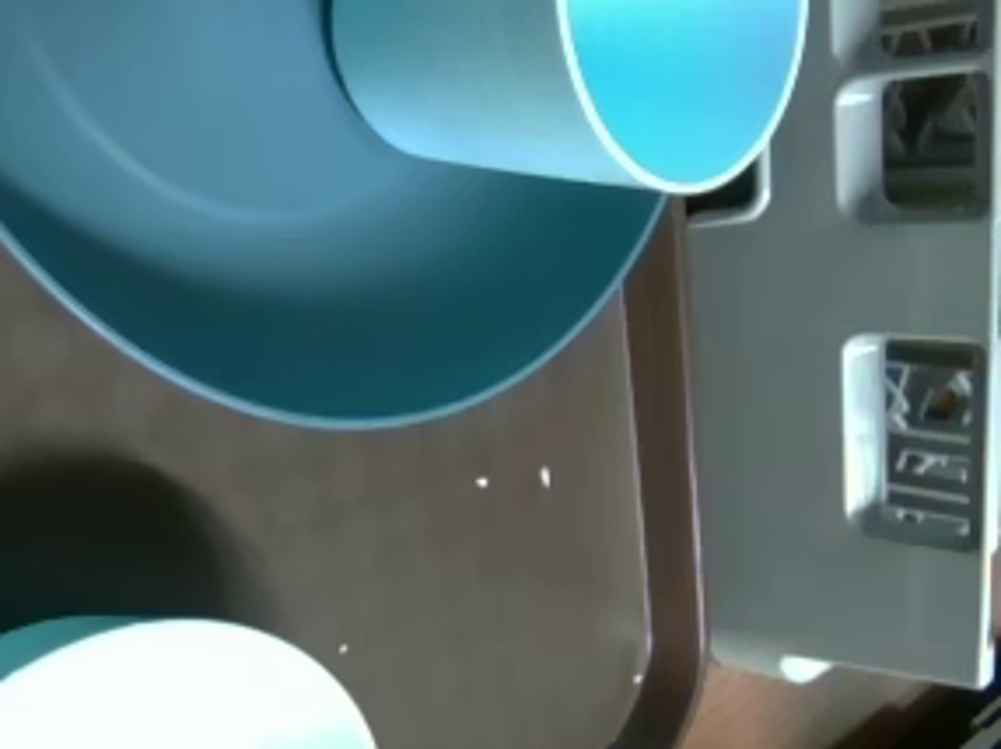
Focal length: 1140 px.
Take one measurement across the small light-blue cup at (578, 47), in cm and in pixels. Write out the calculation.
True span ≈ 10.0 cm
Edges: (334, 47), (799, 47)
Span in pixels = 799 − 334 = 465 px
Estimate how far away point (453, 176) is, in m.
0.287
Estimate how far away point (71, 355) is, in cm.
24.1
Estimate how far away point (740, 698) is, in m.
0.440
